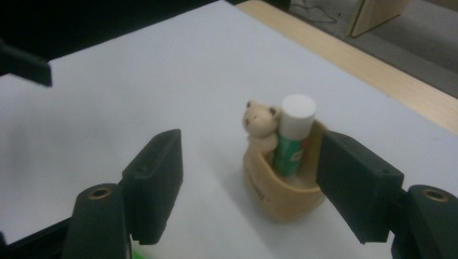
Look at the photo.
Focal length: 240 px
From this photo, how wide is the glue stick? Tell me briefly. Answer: About 0.022 meters.
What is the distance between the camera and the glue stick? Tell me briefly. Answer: That's 0.170 meters.
